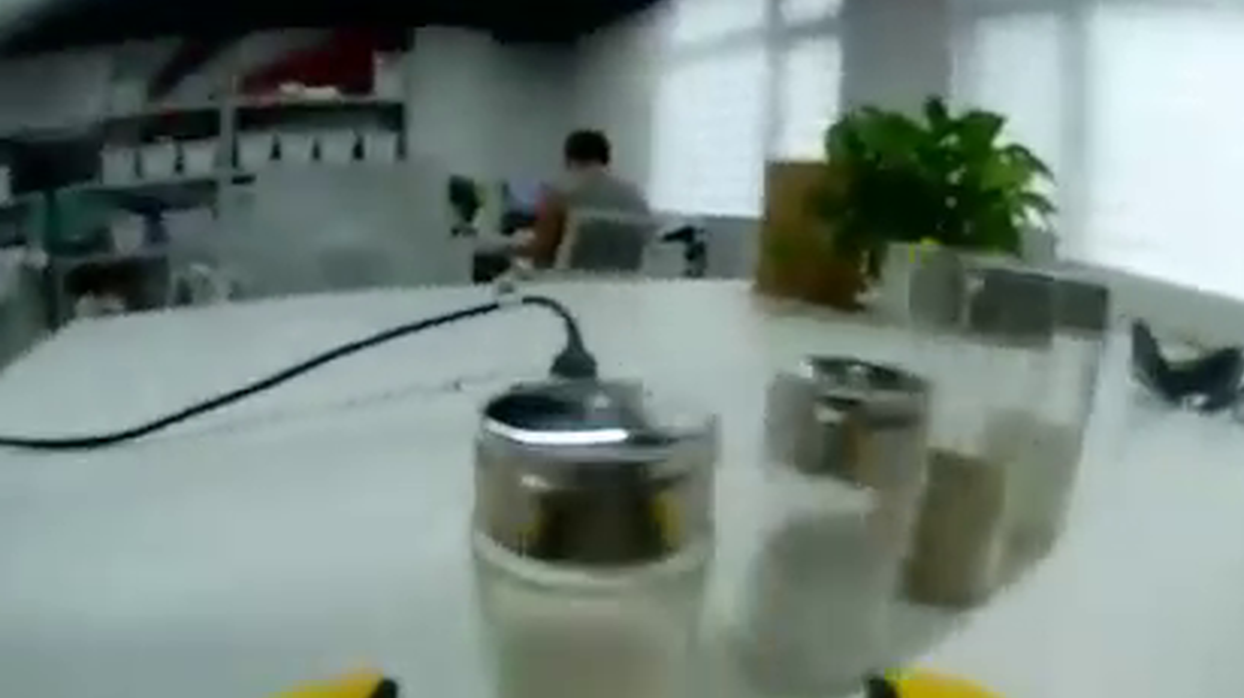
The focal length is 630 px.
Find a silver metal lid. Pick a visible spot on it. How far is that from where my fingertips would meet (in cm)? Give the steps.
Where the fingertips would meet: pixel (623, 649), depth ~ 12.4 cm
Silver metal lid: pixel (596, 472), depth ~ 9.8 cm
Ahead = object depth - fingertip depth = 9.8 - 12.4 = -2.6 cm
Right of the fingertips ~ -0.4 cm
Down from the fingertips ~ -4.0 cm
Distance = sqrt(ahead**2 + right**2 + down**2) = sqrt((-2.6)**2 + (-0.4)**2 + (-4.0)**2) = 4.8 cm
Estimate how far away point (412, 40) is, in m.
4.38
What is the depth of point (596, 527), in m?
0.10
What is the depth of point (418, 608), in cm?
19.1
